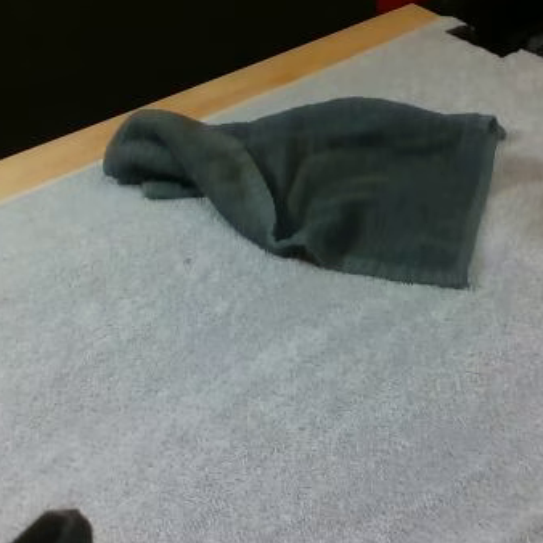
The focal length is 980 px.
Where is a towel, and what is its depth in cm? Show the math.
Position in the image: (359, 185)
Edges: (107, 147), (482, 204)
Size in the image = √((482 − 107)² + (204 − 147)²) = 379 px
Real size ≈ 27.1 cm
Distance from the camera = focal length × real size ÷ size in the image = 980 × 27.1 ÷ 379 = 70.1 cm
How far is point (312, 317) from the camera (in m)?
0.587
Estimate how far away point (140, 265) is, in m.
0.625
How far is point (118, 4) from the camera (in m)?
1.071
